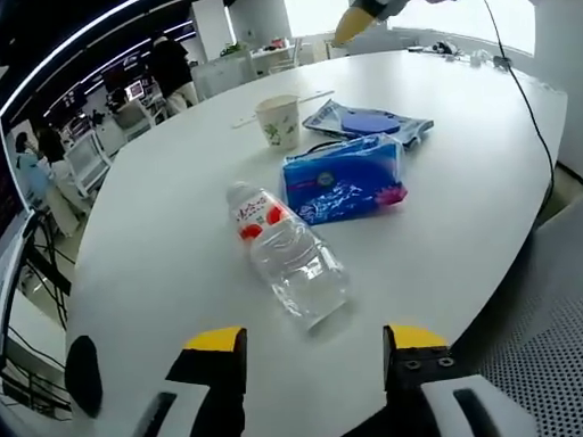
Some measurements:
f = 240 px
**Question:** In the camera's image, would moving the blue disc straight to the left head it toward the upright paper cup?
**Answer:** yes

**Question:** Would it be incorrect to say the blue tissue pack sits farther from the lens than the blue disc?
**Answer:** yes

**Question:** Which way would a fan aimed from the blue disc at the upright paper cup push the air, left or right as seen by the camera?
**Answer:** left

